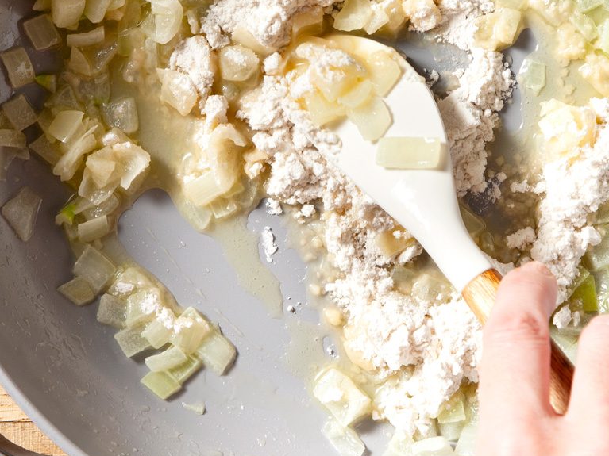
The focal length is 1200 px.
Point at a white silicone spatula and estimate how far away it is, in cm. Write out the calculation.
Position in the image: (432, 202)
Edges: (348, 40), (557, 411)
Span in pixels = sqrt((557 - 348)^2 + (411 - 40)^2) = 426 px
Physical span: about 13.8 cm
Distance from the camera = focal length * physical span / span in pixels = 1200 * 13.8 / 426 = 38.9 cm
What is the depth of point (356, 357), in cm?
41.0
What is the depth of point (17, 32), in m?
0.408
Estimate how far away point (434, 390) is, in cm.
39.6
